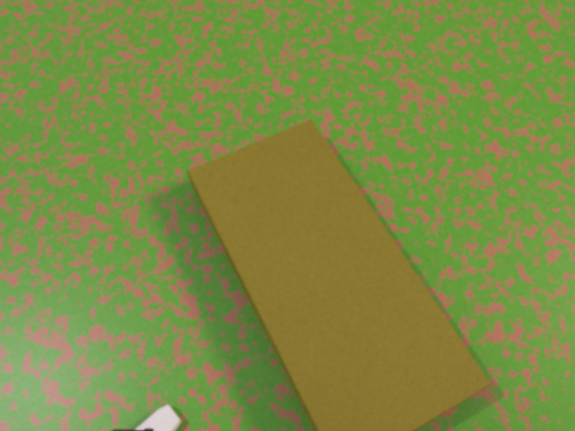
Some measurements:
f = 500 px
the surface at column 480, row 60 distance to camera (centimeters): 44.1
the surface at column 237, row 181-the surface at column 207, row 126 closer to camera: surface at column 237, row 181
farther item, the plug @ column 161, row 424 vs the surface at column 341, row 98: surface at column 341, row 98
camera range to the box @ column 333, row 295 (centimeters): 31.6
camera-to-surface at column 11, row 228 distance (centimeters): 36.6
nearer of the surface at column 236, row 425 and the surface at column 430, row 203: surface at column 236, row 425
